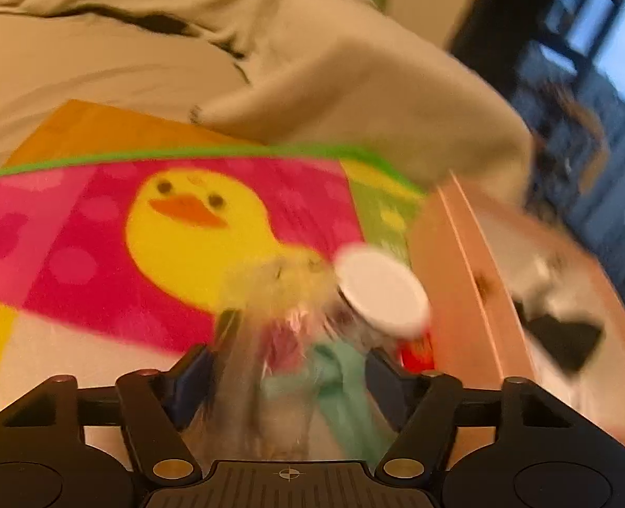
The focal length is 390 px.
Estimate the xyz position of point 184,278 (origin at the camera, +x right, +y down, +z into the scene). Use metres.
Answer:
(-0.064, 0.012, 0.191)

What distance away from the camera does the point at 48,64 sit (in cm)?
44.1

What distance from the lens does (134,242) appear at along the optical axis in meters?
0.192

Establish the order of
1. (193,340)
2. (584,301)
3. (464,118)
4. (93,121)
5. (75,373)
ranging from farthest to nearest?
(464,118), (584,301), (93,121), (193,340), (75,373)

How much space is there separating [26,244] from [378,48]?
311mm

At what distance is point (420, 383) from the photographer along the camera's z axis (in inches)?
3.87

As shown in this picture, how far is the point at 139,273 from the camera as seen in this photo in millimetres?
180

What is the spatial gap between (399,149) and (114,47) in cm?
53.8

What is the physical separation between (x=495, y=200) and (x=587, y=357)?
0.483ft

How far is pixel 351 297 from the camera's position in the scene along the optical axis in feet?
0.587

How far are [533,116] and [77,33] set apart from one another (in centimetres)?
276.9

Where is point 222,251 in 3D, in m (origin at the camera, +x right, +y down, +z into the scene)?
(-0.051, -0.002, 0.217)

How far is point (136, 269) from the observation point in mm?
181

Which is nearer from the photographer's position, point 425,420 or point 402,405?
point 425,420

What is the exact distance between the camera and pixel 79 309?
0.150m

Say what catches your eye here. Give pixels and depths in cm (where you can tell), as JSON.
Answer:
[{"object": "mint-green plastic toy", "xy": [344, 386], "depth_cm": 15.7}, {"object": "clear glass jar", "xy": [256, 386]}]

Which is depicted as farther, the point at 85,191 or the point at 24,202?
the point at 85,191

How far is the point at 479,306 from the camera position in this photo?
0.188m
